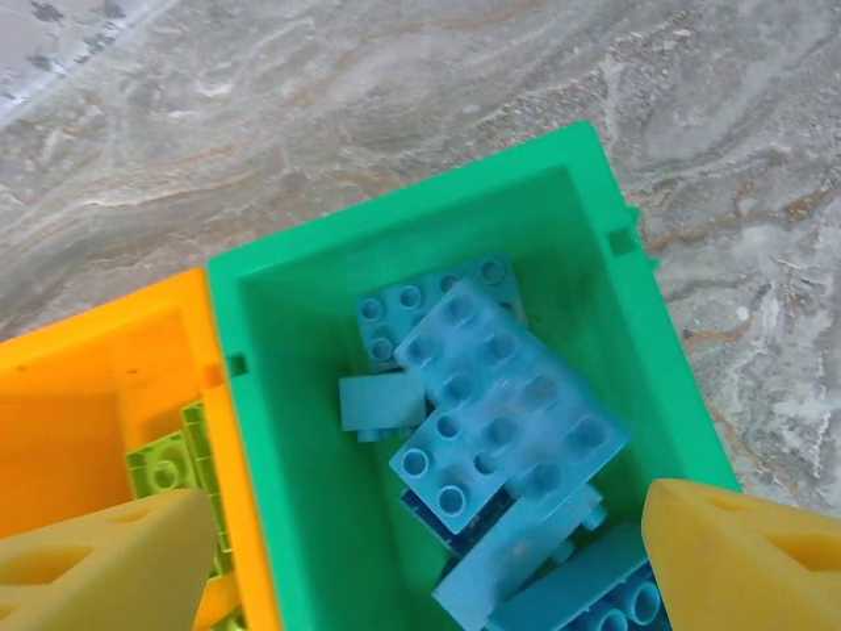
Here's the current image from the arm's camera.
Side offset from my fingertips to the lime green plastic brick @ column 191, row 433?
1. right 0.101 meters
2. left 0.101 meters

2

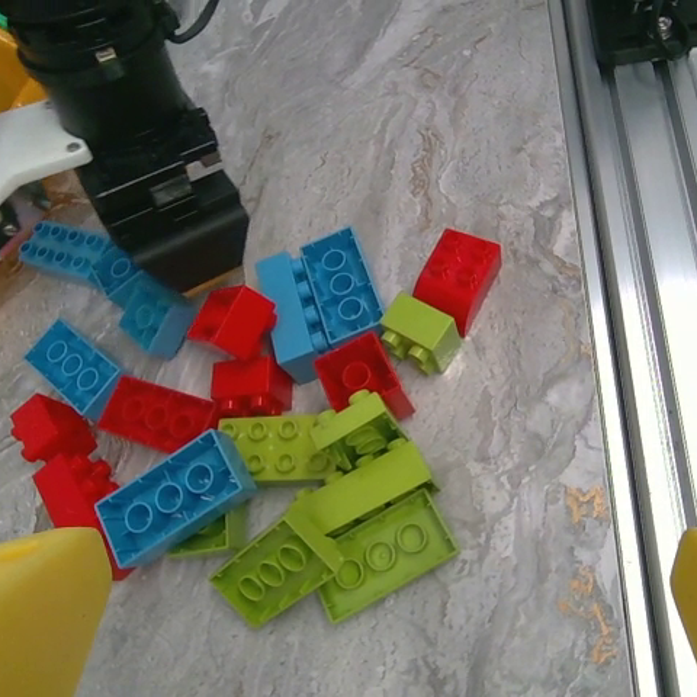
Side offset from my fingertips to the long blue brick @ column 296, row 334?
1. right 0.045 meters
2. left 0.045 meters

2

